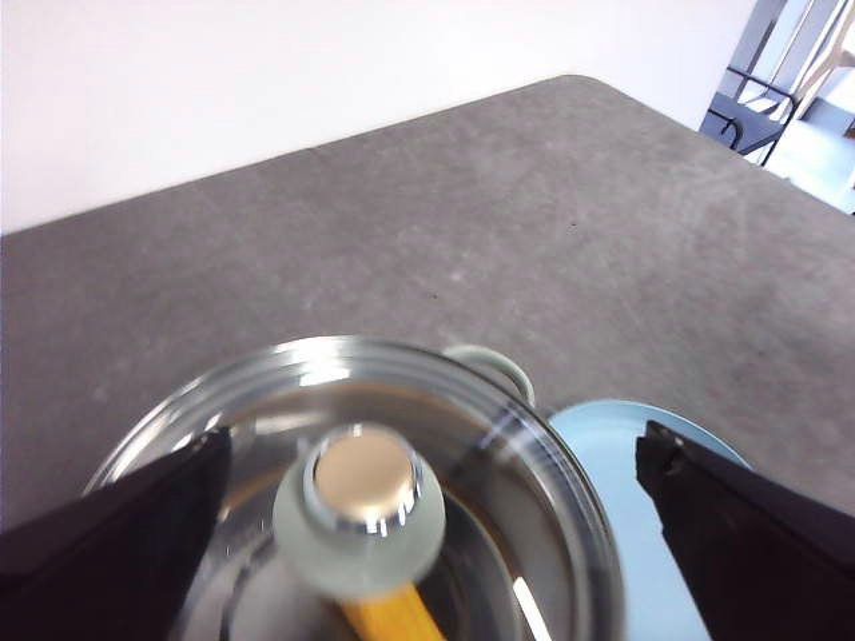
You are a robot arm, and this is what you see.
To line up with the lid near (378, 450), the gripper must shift left.
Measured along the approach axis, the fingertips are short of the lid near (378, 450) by 10 centimeters.
